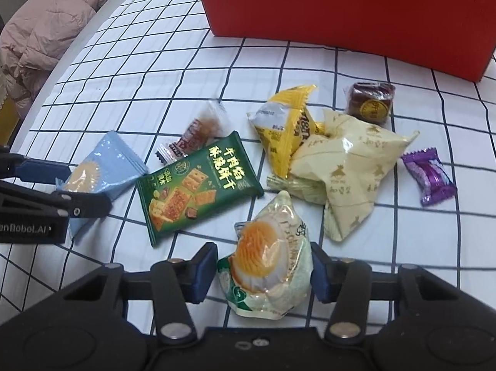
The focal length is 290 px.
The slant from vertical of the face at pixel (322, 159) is 64 degrees.
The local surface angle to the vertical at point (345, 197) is 43 degrees.
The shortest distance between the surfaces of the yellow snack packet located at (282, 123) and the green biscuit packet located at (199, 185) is 1.2 centimetres.
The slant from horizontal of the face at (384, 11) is 85 degrees.
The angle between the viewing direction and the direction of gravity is 28 degrees.
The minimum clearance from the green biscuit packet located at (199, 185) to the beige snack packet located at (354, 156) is 2.3 centimetres.
